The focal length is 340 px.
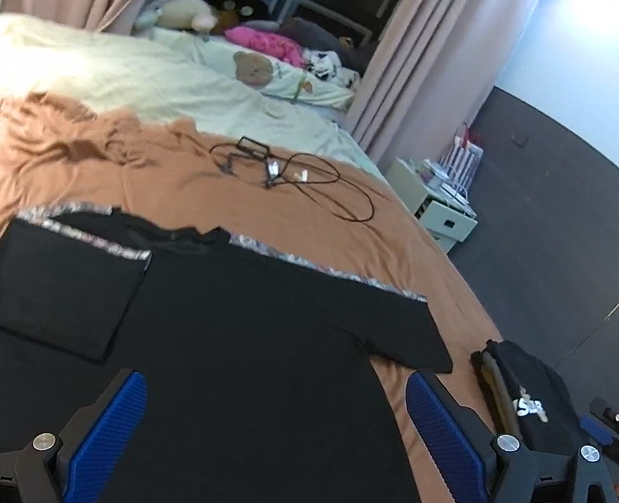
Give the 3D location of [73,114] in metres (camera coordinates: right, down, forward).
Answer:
(-0.515, -0.324, 0.568)

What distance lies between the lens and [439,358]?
1.756 feet

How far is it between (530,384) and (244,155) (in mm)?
772

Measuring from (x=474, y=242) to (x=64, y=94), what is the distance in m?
1.853

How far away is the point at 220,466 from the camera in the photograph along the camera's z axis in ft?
0.858

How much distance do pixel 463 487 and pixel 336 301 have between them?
46.4 centimetres

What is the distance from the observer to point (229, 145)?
778 millimetres

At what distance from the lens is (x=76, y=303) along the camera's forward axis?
1.038 ft

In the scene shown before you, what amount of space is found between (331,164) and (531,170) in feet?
3.755

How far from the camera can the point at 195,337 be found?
1.218ft

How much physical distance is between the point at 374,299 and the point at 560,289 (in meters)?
1.199

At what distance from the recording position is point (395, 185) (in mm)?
1658

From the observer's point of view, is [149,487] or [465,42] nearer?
[149,487]

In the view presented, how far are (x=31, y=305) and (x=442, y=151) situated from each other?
1.877 metres

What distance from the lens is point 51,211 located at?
1.292 ft

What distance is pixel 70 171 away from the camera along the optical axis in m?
0.466

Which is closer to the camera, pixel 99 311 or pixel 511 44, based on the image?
pixel 99 311

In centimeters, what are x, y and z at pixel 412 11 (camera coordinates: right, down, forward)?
(50.4, -110.7, 120.3)

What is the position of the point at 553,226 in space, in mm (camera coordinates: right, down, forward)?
(1148, -137, 1261)

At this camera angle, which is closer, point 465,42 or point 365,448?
point 365,448

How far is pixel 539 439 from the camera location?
383 millimetres

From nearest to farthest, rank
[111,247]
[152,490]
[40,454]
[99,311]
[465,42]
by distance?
[40,454], [152,490], [99,311], [111,247], [465,42]

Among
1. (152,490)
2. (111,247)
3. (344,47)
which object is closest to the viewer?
(152,490)
